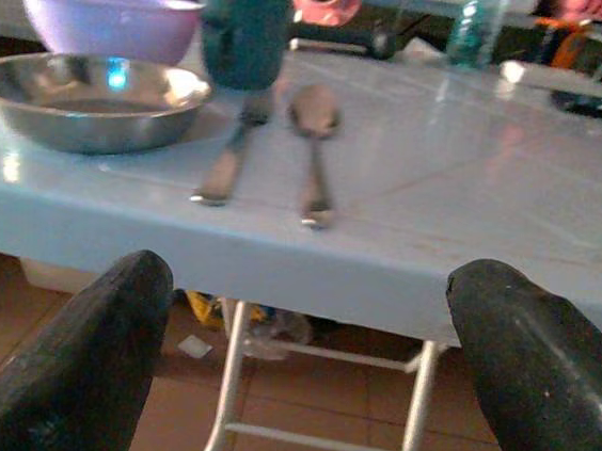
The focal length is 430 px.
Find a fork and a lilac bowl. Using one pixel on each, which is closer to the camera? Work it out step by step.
Fork: pixel (216, 191), depth ≈ 20.4 cm
Lilac bowl: pixel (152, 31), depth ≈ 31.6 cm
Compare the depths: 20.4 < 31.6
Answer: fork
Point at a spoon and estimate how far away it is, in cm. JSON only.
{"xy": [315, 116], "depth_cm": 32.2}
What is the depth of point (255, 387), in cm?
94.2
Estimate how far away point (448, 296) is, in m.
0.10
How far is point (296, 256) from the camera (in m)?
0.18
